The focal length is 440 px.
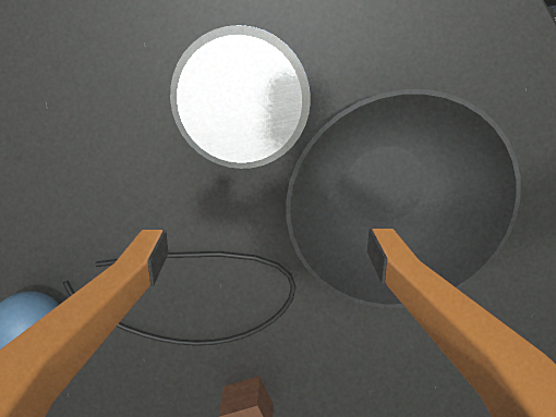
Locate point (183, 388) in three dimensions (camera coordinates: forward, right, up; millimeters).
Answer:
(419, -90, -171)

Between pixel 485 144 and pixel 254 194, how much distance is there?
6.69 inches

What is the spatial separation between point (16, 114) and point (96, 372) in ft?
0.79

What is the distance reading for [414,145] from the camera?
33.0cm

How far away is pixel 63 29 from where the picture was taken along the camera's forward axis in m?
0.31

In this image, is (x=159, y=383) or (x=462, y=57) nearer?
(x=462, y=57)

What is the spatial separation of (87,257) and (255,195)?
0.500ft

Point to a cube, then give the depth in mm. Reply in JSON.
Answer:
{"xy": [245, 400], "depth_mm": 391}

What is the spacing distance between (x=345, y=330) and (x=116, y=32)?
0.30 metres

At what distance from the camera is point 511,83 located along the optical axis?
1.044 feet

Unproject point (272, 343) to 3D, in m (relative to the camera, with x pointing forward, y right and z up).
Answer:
(0.400, -0.005, -0.123)

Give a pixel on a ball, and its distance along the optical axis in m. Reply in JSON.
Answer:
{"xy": [22, 314], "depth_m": 0.339}

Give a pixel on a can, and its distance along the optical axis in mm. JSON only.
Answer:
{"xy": [240, 96], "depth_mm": 203}

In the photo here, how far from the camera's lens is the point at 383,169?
0.34 m

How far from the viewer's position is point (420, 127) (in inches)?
12.55

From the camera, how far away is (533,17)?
11.92 inches

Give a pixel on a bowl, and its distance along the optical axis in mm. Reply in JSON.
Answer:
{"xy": [405, 186], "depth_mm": 342}

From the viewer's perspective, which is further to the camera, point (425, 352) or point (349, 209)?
point (425, 352)

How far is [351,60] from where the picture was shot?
31.3 centimetres

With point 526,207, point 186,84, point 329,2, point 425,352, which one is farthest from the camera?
point 425,352

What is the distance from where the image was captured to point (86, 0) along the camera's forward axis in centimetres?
30.1
